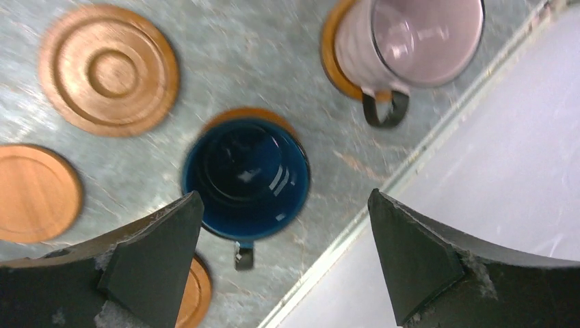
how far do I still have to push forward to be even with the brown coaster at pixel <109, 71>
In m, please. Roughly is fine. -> 0.14
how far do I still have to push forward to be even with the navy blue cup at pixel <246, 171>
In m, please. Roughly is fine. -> 0.09
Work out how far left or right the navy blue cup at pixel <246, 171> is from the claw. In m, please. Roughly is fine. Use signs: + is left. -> +0.04
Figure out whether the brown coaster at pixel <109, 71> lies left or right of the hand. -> left
